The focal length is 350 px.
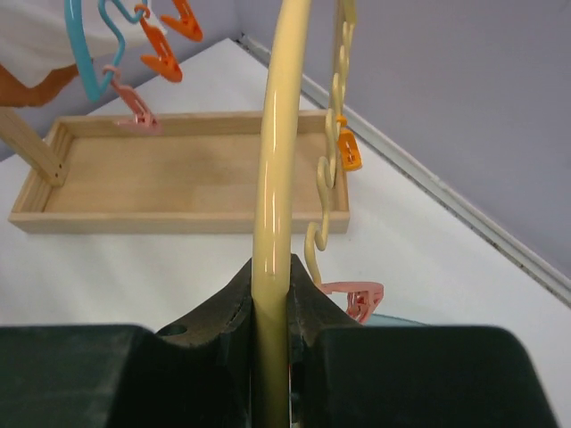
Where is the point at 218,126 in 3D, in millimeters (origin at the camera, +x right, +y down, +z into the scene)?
(-136, -178, 694)

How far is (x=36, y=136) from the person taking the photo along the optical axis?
23.47 inches

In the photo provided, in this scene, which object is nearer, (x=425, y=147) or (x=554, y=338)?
(x=554, y=338)

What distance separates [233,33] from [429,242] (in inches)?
27.68

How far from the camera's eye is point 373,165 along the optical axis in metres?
0.662

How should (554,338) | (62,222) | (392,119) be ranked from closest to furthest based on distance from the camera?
1. (554,338)
2. (62,222)
3. (392,119)

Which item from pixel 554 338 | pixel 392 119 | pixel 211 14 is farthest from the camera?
pixel 211 14

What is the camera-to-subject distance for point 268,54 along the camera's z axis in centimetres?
83.5

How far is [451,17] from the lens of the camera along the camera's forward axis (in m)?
0.449

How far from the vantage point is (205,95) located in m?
0.774

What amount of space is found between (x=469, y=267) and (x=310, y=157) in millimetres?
334

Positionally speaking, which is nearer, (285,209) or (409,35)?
(285,209)

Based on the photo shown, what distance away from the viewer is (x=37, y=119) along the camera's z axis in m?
0.733

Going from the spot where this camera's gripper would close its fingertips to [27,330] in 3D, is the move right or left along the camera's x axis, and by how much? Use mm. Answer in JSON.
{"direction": "left", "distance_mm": 21}

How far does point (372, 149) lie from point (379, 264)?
0.237 meters

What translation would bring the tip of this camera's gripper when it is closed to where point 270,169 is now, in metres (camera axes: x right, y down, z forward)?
(0.000, -0.033, -0.041)

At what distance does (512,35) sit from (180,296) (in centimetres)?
56.7

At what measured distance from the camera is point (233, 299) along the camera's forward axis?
0.311 feet

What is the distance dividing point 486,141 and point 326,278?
31.6 cm

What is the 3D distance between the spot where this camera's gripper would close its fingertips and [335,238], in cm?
45.2

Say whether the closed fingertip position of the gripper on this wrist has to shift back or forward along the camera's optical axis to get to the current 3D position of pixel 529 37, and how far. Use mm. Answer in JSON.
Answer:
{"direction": "forward", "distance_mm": 242}

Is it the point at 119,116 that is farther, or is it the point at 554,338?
the point at 119,116

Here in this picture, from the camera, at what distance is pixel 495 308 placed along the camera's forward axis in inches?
20.58

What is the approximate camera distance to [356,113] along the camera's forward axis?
2.364ft

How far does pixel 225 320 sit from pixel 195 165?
0.629m

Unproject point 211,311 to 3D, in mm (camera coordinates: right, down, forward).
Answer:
(-19, 23, 87)

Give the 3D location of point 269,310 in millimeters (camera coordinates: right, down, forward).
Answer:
(-5, 26, 99)
